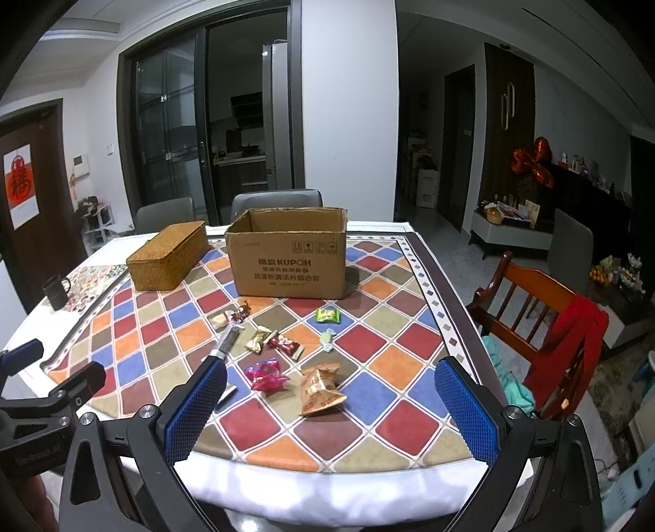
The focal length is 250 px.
Input: Does the gap between the lens and the pink packet located at column 266, row 374 exceed 500 mm? True or false?
Output: False.
Input: For this image, determine the depth of the spot at column 446, row 141. Measure in mm.
Output: 2918 mm.
Input: In terms of depth, which comes first from the camera: the spot at column 228, row 323 or the spot at column 460, row 290?
Output: The spot at column 228, row 323.
Input: How far into the scene is the spot at column 465, row 351, counting from the camera? Measure in mm.
Output: 375 mm.
Input: What is the depth value of the spot at column 144, row 400? Measure in mm.
Output: 284 mm.
Input: is the spot at column 473, row 224 nearer to camera compared to the spot at column 169, row 438
True or false?
Output: False.
Input: Please give distance of the spot at column 446, row 141 from the pink packet located at column 266, row 374. Measure in mm.
Output: 3645 mm.
